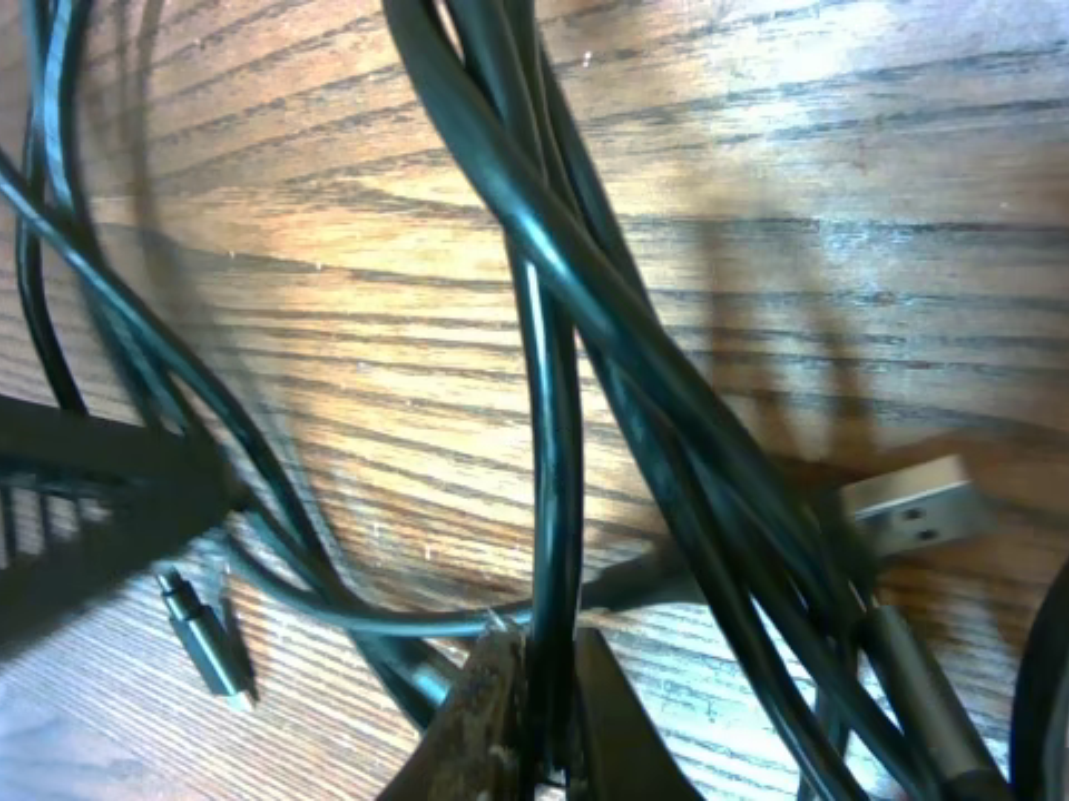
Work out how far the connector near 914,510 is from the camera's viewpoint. 3.5 in.
